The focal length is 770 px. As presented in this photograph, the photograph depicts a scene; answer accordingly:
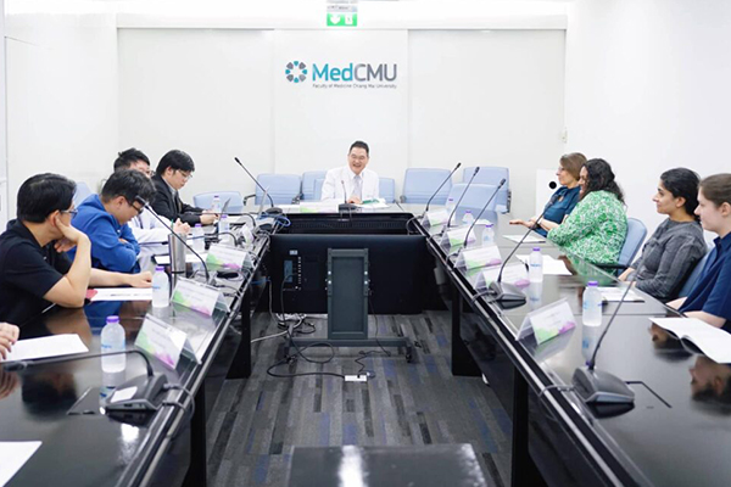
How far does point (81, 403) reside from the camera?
168 centimetres

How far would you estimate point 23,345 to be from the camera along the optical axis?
2133 mm

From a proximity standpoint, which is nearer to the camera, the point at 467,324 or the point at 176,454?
the point at 176,454

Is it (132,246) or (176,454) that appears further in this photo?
(132,246)

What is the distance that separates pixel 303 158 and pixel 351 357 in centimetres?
416

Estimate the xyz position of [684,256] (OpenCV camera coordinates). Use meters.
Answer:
(1.39, 0.06, 3.38)

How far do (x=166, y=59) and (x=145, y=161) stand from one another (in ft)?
11.6

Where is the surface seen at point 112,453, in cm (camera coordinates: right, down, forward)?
(-47, 39, 142)

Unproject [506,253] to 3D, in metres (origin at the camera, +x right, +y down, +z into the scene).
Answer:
(0.71, 0.05, 3.89)

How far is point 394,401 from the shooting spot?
3.73 meters

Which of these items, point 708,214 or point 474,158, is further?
point 474,158

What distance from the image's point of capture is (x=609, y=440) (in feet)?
4.93

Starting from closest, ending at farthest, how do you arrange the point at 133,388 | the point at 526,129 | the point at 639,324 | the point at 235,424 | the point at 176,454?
the point at 133,388 → the point at 176,454 → the point at 639,324 → the point at 235,424 → the point at 526,129

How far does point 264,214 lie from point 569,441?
12.6 feet

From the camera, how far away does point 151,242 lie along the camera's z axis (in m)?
4.30

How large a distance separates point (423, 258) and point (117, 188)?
74.4 inches

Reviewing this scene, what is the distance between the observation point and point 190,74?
8141 mm

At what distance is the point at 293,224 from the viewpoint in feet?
17.2

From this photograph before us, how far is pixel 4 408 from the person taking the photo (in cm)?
166

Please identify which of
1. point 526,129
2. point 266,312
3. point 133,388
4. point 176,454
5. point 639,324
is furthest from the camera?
point 526,129

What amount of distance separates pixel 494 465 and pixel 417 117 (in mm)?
5738

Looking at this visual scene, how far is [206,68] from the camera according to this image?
26.7 ft

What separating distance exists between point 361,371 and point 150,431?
2.68 m
